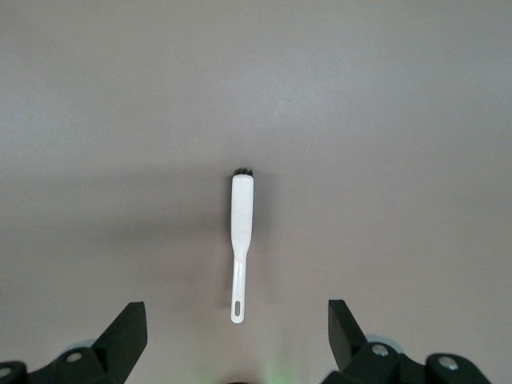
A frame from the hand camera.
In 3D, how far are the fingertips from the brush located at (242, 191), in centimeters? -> 40.4
